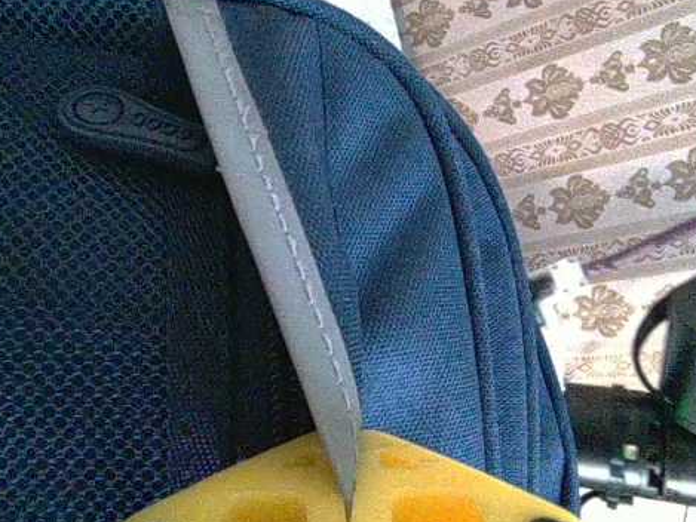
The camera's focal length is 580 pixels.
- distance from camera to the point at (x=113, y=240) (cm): 10.4
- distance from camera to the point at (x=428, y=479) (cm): 7.4
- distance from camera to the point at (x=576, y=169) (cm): 71.7
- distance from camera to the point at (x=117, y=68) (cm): 10.6
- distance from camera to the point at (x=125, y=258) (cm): 10.5
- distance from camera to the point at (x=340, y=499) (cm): 7.0
